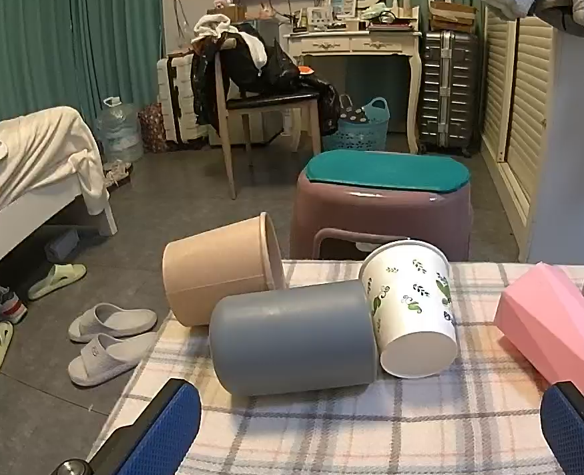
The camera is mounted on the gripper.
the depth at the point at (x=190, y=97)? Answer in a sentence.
The point at (x=190, y=97) sits about 8.3 ft away.
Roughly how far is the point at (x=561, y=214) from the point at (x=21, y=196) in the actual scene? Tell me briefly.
Looks like 5.8 ft.
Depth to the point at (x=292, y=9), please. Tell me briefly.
Approximately 8.0 ft.
